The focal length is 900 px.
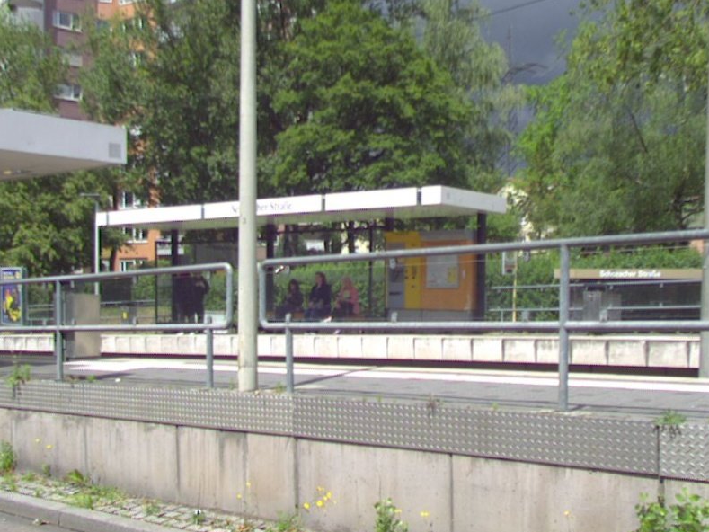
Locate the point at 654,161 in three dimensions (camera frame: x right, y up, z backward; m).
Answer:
(12.37, 4.18, -38.06)

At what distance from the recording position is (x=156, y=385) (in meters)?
7.16

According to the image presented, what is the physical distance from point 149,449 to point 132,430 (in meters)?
0.27

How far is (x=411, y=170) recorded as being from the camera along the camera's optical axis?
3916 centimetres

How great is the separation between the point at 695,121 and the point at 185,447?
32360 mm

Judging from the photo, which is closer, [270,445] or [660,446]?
[660,446]

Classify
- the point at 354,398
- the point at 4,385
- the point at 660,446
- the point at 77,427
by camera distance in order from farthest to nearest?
the point at 4,385 → the point at 77,427 → the point at 354,398 → the point at 660,446

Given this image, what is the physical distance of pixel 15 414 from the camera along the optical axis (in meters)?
7.98

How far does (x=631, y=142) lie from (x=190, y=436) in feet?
121

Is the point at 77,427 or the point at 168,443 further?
the point at 77,427

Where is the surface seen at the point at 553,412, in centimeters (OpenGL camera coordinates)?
(101, -73, -460)

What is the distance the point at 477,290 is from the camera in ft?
58.8

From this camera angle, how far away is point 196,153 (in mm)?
51676

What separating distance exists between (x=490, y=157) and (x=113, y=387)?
159 feet

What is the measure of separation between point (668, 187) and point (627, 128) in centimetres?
321

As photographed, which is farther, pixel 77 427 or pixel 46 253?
pixel 46 253

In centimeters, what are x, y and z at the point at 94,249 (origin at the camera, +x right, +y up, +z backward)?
(-1280, 78, -4365)

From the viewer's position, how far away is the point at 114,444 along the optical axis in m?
6.95

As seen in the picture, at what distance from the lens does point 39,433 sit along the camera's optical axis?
7718mm

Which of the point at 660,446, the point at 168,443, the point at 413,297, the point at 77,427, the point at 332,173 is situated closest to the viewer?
the point at 660,446

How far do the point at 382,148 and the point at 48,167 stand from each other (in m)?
28.2

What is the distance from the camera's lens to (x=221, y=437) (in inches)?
244

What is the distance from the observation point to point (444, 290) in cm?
1805
